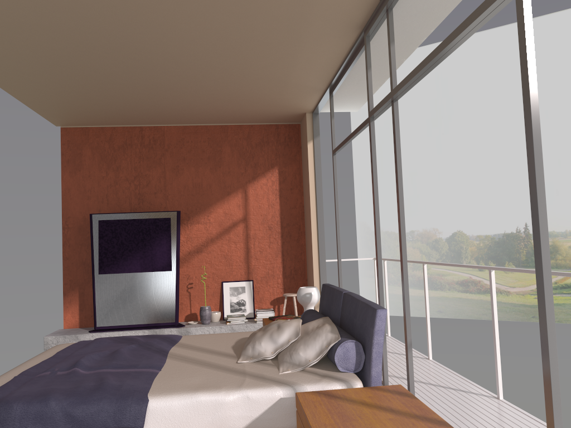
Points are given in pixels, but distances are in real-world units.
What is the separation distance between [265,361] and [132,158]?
4.85 meters

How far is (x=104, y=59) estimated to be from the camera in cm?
472

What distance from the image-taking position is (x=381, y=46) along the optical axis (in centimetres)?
470

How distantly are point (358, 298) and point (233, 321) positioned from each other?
12.3 feet

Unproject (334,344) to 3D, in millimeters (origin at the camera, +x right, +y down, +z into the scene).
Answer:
(295, 778, 2955)

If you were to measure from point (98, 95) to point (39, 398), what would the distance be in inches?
162

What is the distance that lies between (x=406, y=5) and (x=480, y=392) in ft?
10.3

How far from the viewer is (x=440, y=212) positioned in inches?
893

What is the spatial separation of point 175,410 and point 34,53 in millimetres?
3594

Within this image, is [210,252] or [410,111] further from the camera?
[410,111]

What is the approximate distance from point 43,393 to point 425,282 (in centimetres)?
374

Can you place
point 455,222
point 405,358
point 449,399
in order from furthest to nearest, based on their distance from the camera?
point 455,222
point 405,358
point 449,399

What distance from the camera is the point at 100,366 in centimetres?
315

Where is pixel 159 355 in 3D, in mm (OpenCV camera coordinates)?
(-886, 996, 3470)

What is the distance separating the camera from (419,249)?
912 inches

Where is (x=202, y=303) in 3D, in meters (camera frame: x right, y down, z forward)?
(-1.21, 1.30, 7.18)

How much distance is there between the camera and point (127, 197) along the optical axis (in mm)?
7159

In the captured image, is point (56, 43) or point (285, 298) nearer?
point (56, 43)

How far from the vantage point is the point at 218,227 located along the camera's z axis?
23.9 feet

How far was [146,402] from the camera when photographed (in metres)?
2.54

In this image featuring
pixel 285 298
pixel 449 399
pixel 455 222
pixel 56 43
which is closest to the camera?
pixel 449 399

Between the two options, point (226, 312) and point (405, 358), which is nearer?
point (405, 358)

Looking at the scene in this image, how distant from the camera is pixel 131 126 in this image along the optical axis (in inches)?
285
